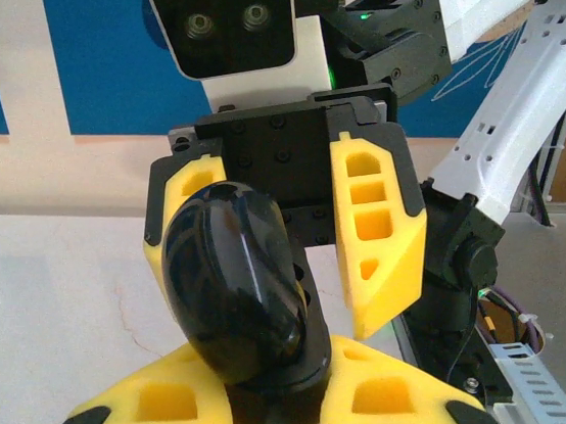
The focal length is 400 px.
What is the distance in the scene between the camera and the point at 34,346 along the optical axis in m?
0.398

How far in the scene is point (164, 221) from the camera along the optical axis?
0.129 metres

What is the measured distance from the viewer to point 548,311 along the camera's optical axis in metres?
0.457

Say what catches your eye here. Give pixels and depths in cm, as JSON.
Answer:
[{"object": "case", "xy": [240, 304], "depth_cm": 6.0}]

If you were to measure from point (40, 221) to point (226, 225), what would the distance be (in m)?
0.707

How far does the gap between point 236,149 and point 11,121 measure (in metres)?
0.689

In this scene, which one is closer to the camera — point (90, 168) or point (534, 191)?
point (534, 191)

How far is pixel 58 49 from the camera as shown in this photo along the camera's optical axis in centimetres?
62.4

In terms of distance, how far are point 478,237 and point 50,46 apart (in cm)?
66.7

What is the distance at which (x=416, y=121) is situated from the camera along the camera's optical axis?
0.651 m

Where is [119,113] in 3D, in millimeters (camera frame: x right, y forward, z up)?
(-274, 661, 164)

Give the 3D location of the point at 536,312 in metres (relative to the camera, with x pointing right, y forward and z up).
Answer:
(0.286, 0.457, -0.113)

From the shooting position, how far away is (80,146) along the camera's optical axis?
684mm

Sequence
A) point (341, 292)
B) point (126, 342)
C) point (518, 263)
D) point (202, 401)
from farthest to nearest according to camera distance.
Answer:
point (518, 263)
point (341, 292)
point (126, 342)
point (202, 401)

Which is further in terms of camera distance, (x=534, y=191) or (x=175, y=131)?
(x=534, y=191)

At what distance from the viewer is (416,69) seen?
0.232m

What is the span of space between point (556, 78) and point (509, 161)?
75 millimetres

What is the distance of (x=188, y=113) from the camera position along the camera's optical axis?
65.9 centimetres
